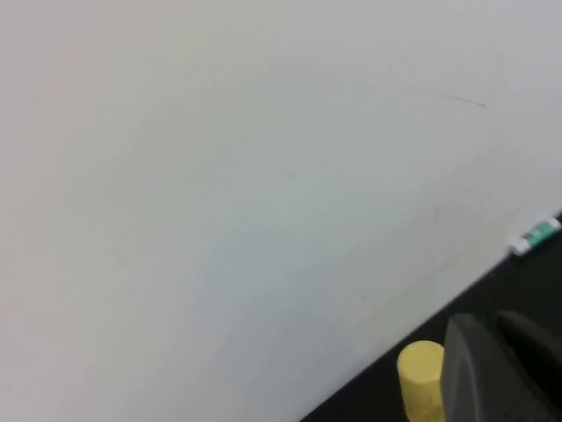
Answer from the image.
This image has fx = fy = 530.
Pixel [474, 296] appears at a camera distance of 82.8 cm.
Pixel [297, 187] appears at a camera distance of 60.8 cm.
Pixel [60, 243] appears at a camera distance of 51.9 cm.
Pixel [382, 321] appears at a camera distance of 77.7 cm.
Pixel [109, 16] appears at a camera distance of 45.4 cm.
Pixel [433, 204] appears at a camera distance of 72.2 cm.
